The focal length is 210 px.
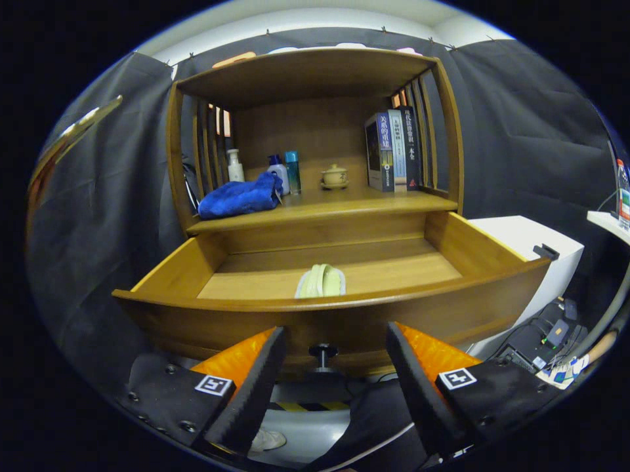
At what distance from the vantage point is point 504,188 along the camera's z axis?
2.749 ft

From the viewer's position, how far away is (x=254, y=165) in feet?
2.287

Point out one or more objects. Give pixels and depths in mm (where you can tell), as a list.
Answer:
- knob [323, 354]: 162 mm
- cabinet [308, 132]: 647 mm
- cup [334, 176]: 616 mm
- table [328, 206]
- blue cloth [240, 196]: 431 mm

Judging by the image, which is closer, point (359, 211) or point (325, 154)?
point (359, 211)

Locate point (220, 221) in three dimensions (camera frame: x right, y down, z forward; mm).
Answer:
(-196, -36, 416)

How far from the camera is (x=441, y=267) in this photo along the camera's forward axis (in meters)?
0.362

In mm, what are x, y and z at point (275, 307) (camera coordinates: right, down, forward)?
(-30, 61, 152)

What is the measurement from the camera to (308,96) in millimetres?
573

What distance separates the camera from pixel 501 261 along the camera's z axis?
209mm

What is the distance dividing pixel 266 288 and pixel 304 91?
0.644 m

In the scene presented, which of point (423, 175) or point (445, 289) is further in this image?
point (423, 175)

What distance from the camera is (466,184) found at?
962mm

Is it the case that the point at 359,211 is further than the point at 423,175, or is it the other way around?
the point at 423,175

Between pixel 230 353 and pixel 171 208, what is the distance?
1.200 metres

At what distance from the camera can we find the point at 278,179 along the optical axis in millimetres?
550

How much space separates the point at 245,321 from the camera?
0.159 meters

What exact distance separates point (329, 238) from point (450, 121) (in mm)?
406

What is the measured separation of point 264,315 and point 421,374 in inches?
4.82
